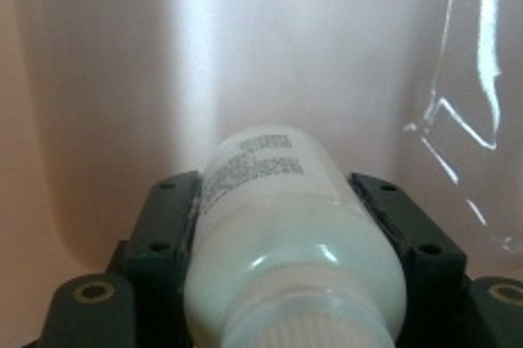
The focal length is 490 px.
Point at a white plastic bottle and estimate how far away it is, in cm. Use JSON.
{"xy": [295, 288], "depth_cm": 6.3}
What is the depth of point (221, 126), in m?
0.13
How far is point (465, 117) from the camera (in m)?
0.13
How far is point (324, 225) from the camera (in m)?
0.07
